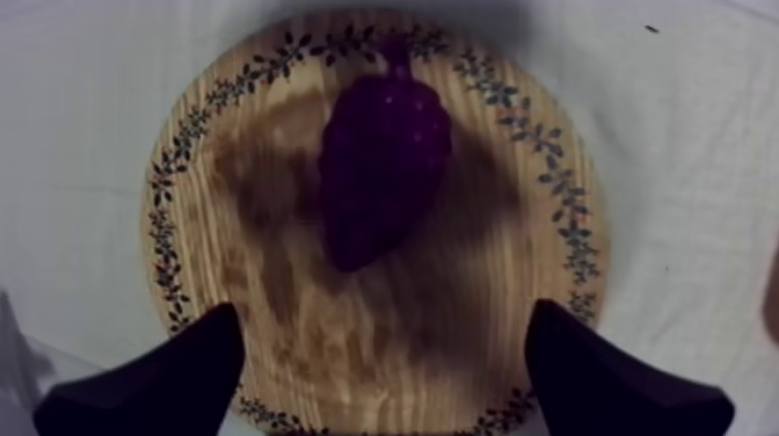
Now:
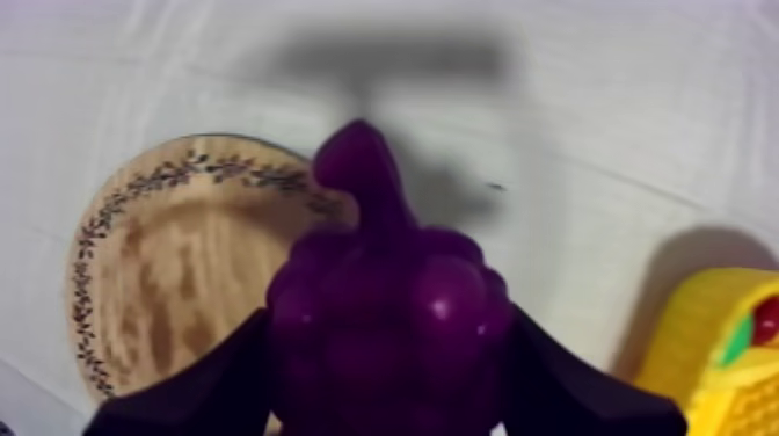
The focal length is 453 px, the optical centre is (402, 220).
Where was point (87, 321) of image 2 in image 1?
[176, 282]
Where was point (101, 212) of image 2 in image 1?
[176, 140]
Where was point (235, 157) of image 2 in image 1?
[350, 27]
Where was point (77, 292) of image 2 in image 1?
[157, 249]
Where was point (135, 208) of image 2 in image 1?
[220, 123]
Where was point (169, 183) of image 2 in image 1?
[263, 81]
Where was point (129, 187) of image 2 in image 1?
[209, 99]
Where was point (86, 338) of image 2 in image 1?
[177, 303]
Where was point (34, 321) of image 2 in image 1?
[107, 302]
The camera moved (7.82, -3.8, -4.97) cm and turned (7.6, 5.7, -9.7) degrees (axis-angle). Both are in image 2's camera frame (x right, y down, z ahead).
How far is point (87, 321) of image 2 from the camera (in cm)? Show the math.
In image 1: (176, 282)
Lens distortion: too large to triangulate
Depth by eye ≈ 31.8 cm
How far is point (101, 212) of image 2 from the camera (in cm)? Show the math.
In image 1: (176, 140)
Lens distortion: too large to triangulate
Depth by eye ≈ 30.8 cm
